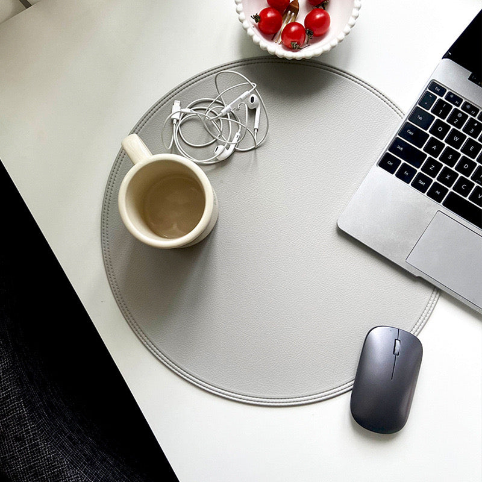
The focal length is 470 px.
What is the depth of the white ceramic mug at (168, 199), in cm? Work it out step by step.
Edge pixels: (138, 135), (138, 240)
True span ≈ 13.3 cm
Span in pixels = 240 - 135 = 105 px
Distance from the camera = focal length × true span / span in pixels = 470 × 13.3 / 105 = 59.5 cm
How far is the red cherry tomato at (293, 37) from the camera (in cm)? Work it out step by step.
Edge pixels: (293, 21), (293, 50)
True span ≈ 3.8 cm
Span in pixels = 50 - 21 = 29 px
Distance from the camera = focal length × true span / span in pixels = 470 × 3.8 / 29 = 61.6 cm
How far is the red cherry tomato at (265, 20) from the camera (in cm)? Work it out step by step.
Edge pixels: (261, 9), (276, 33)
True span ≈ 3.7 cm
Span in pixels = √((276 - 261)² + (33 - 9)²) = 28 px
Distance from the camera = focal length × true span / span in pixels = 470 × 3.7 / 28 = 62.1 cm
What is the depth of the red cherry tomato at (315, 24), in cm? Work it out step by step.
Edge pixels: (317, 8), (317, 37)
True span ≈ 3.9 cm
Span in pixels = 37 - 8 = 29 px
Distance from the camera = focal length × true span / span in pixels = 470 × 3.9 / 29 = 63.2 cm
